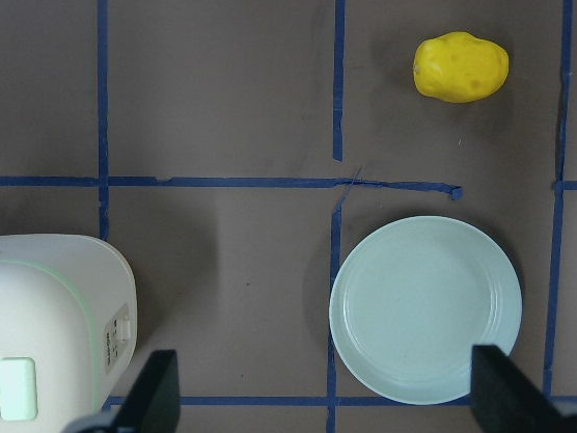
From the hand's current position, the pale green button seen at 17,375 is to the left.
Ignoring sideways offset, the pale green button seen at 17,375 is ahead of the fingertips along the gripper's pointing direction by 15.7 centimeters.
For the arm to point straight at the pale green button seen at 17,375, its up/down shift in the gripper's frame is 9.1 centimeters down.
